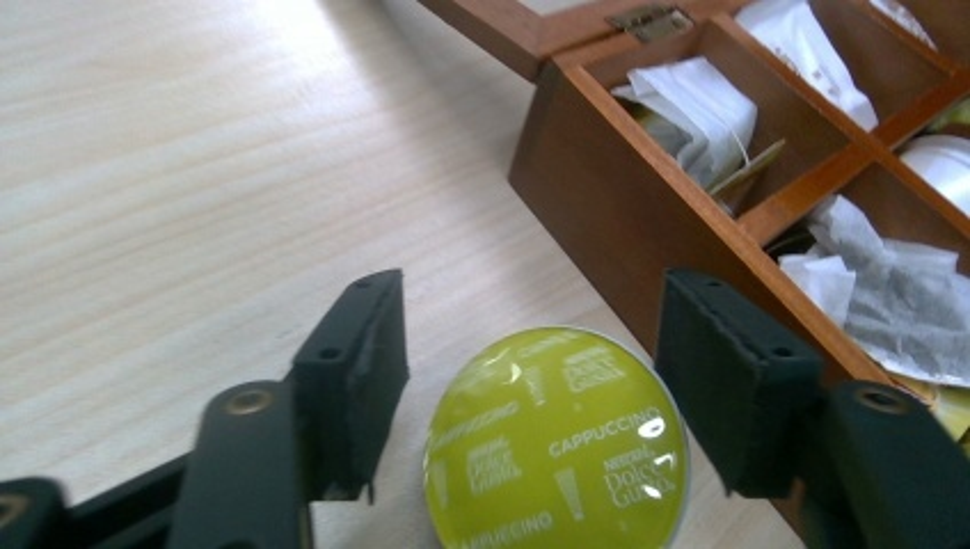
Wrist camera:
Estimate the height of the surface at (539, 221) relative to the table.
Approximately 0.0 centimetres.

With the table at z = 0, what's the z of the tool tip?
Approximately 3.2 centimetres.

